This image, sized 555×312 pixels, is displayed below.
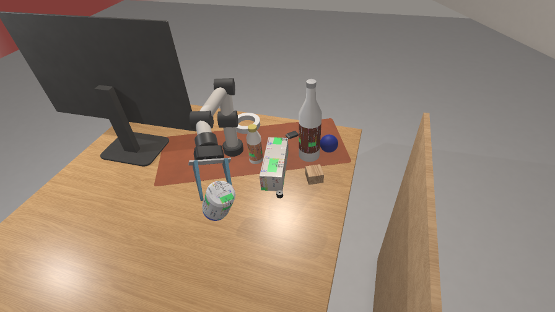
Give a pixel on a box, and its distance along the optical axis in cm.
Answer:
(274, 164), 103.8 cm

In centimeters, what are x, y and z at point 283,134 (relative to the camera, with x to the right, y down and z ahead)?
(2.4, -8.8, 126.9)

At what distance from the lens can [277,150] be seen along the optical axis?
1090 mm

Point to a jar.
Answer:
(218, 200)

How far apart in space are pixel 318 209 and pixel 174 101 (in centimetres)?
57.1

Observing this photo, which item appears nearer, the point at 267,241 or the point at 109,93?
the point at 267,241

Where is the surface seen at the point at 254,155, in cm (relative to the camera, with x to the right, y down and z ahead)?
(-8.2, -0.3, 111.6)

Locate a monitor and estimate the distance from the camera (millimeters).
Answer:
(108,74), 1017 millimeters

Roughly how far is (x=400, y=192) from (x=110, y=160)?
1188mm

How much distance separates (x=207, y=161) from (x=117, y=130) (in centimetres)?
44.4

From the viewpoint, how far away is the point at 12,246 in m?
0.93

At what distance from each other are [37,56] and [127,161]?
1.458 feet

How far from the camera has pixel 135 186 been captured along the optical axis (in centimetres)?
109.0

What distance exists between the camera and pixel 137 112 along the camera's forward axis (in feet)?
3.60

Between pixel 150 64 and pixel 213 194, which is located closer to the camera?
pixel 213 194

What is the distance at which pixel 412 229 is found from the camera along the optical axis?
97.3cm

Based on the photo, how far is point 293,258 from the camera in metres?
0.86

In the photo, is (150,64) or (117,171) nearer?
(150,64)

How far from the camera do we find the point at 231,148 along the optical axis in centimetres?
116.0

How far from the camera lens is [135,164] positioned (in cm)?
116.5
